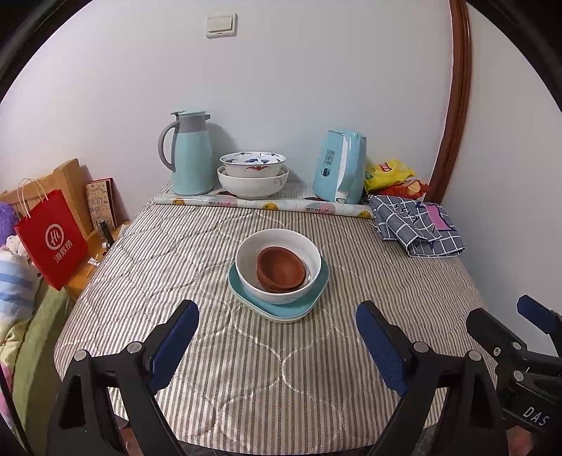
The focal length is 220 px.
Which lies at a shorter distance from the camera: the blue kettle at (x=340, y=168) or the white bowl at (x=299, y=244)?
the white bowl
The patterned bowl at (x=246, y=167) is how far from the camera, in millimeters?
approximately 494 millimeters
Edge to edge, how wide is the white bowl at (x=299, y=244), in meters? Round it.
approximately 0.12 meters
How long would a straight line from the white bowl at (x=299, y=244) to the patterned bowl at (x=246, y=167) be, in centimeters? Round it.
approximately 26 centimeters
